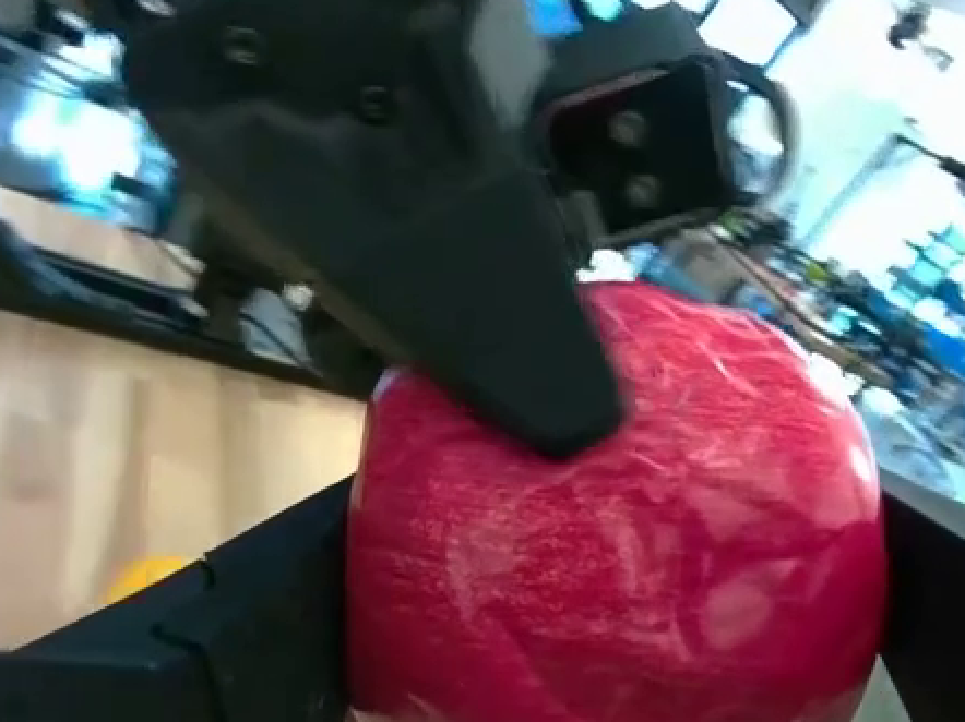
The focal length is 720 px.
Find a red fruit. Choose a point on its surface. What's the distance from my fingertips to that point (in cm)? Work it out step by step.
Where the fingertips would meet: pixel (631, 501), depth ≈ 10.9 cm
Red fruit: pixel (616, 603), depth ≈ 7.4 cm
Forward = object depth − fingertip depth = 7.4 − 10.9 = -3.5 cm
Right of the fingertips ≈ -0.5 cm
Down from the fingertips ≈ 0.5 cm
Distance = √(forward² + right² + down²) = √((-3.5)² + (-0.5)² + 0.5²) = 3.6 cm
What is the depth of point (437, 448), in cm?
8.1
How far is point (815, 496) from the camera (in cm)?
7.9
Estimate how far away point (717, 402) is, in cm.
8.3
